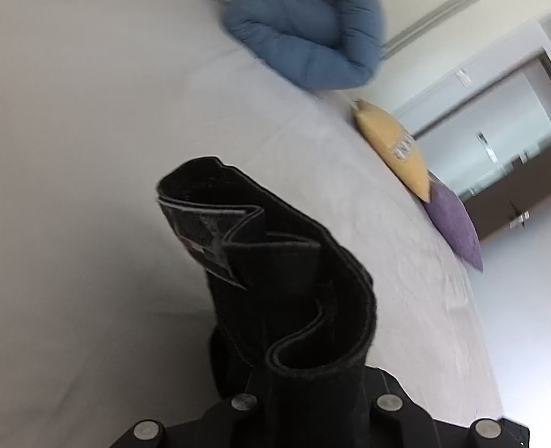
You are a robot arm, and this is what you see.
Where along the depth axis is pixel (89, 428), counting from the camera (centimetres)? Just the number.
12.3
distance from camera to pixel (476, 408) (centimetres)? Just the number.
48.7
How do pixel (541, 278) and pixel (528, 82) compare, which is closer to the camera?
pixel (541, 278)
